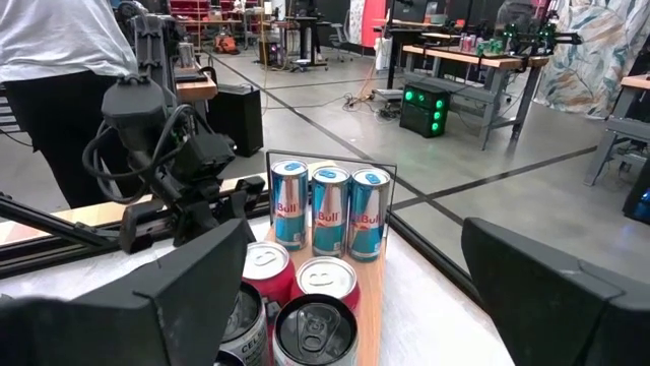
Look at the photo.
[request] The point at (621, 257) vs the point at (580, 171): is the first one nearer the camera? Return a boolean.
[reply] true
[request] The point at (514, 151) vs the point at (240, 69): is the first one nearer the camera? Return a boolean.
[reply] true
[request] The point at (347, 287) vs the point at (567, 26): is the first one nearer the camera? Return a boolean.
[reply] true
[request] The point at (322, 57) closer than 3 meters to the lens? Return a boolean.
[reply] false
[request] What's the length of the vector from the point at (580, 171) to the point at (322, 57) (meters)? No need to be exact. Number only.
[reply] 4.3
